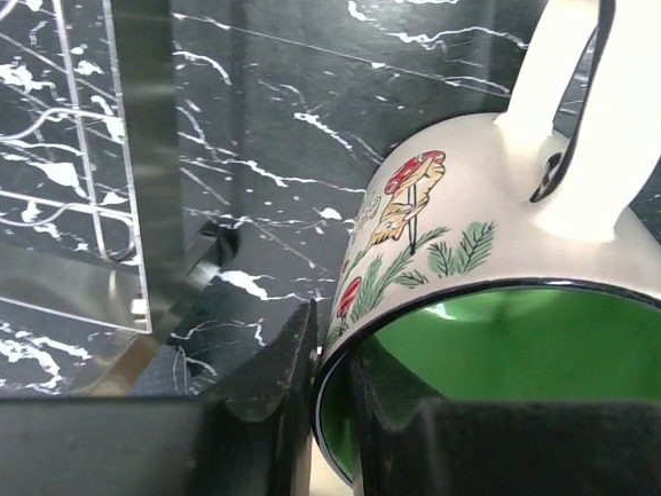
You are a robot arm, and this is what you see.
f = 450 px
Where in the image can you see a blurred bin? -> I don't see any blurred bin in this image.
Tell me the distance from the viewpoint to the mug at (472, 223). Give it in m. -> Its depth is about 0.101 m.
